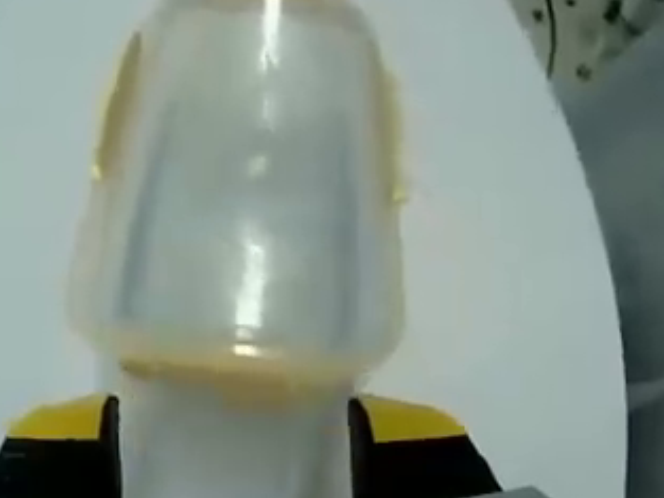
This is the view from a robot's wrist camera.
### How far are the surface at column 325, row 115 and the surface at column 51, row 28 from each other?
8.8 in

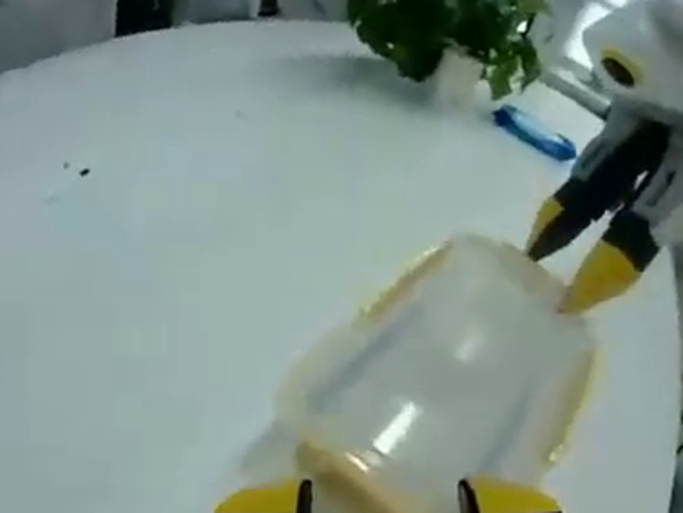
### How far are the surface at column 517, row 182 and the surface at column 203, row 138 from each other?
16.2 in

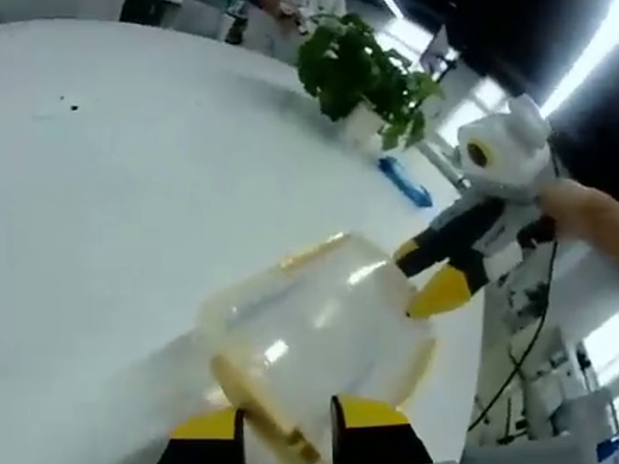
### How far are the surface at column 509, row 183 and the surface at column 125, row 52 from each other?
25.9 in

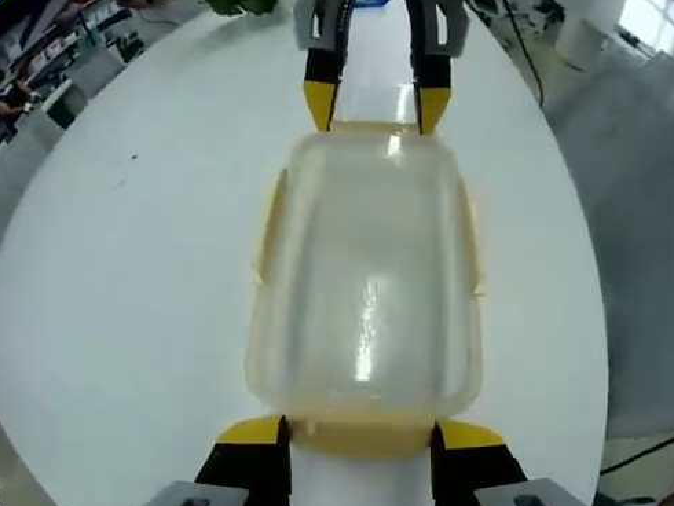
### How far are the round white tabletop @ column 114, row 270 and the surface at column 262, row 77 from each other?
13.8 in

